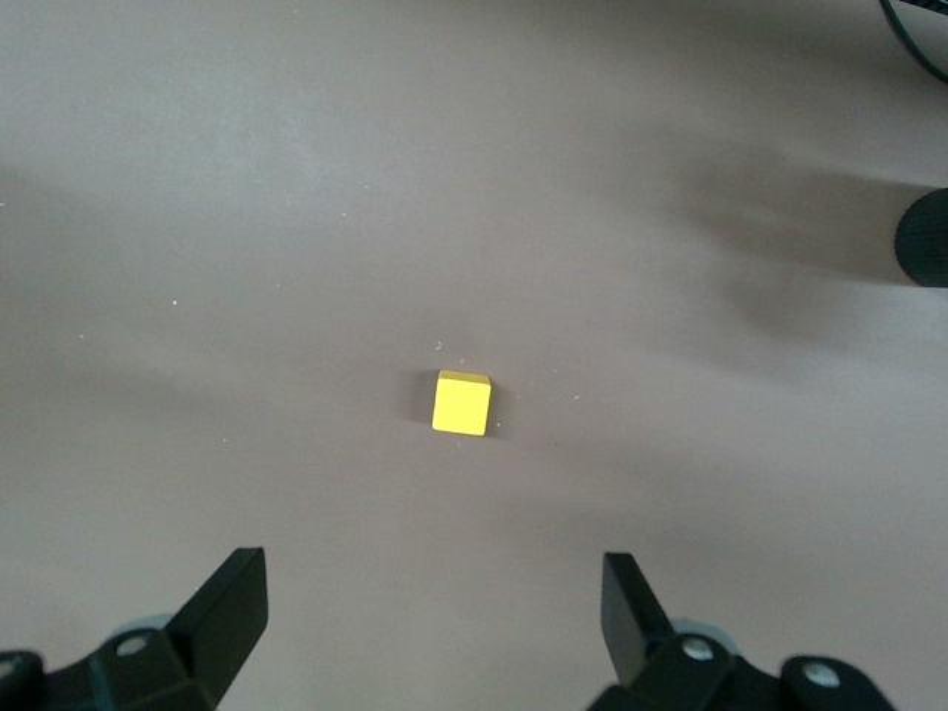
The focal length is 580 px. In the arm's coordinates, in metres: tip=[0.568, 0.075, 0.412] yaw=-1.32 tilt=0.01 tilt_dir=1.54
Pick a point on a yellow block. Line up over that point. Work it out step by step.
Yellow block: pixel (462, 396)
Going straight down, the gripper lands at: (467, 372)
Error right in the picture ≈ -0.004 m
Error up in the picture ≈ -0.017 m
Picture right, in the arm's axes = (cos(yaw), sin(yaw)) = (cos(-1.32), sin(-1.32)) = (0.248, -0.969)
Picture up, in the arm's axes = (-sin(yaw), cos(yaw)) = (0.969, 0.248)
Move = error right × picture right + error up × picture up = -0.004 × (0.248, -0.969) + (-0.017) × (0.969, 0.248) = (-0.017, 0.000) m
New position = tip + move = (0.568, 0.075) + (-0.017, 0.000) = (0.551, 0.075) m
Length of the move = √((-0.017)² + 0.000²) = 0.017 m
Lined up before the move (within 0.02 m)? 0.017 < 0.02, so yes
